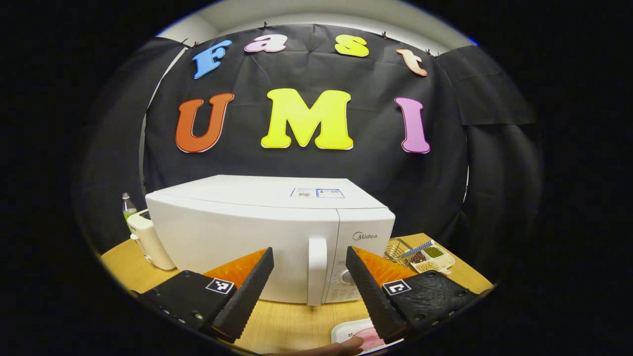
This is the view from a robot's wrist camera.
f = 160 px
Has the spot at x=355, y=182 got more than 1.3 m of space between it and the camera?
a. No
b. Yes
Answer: a.
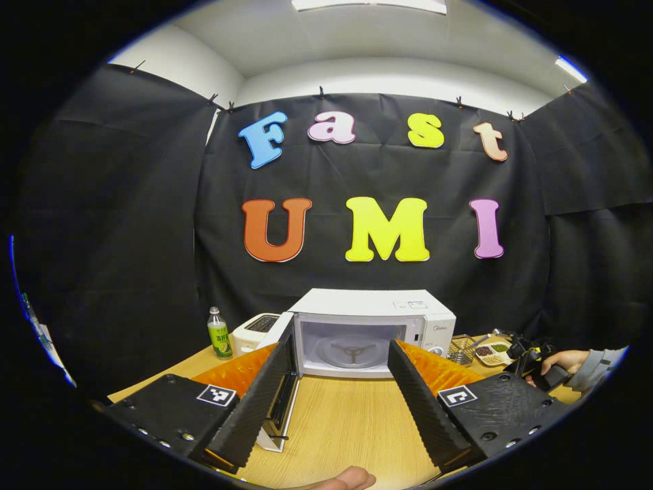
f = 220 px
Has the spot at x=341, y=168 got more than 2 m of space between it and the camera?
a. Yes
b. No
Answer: b.
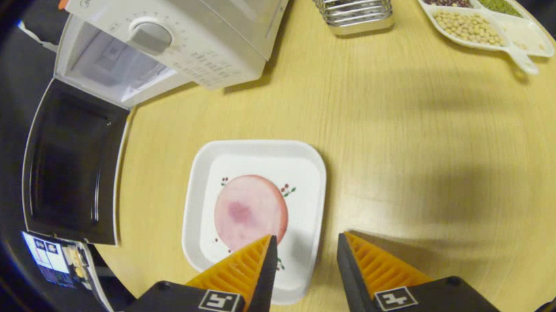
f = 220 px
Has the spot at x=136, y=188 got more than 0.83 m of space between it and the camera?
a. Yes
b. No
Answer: b.
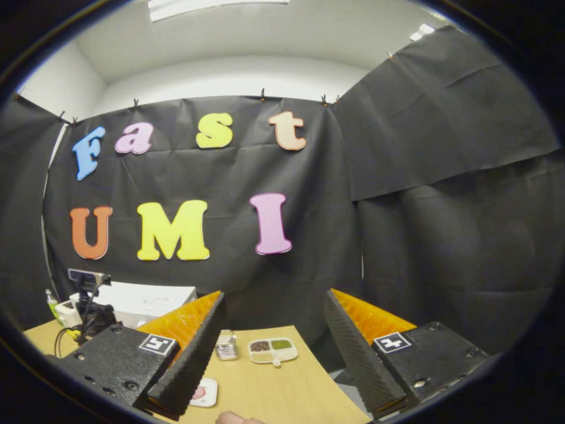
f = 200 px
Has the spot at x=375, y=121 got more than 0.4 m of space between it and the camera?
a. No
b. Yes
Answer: b.
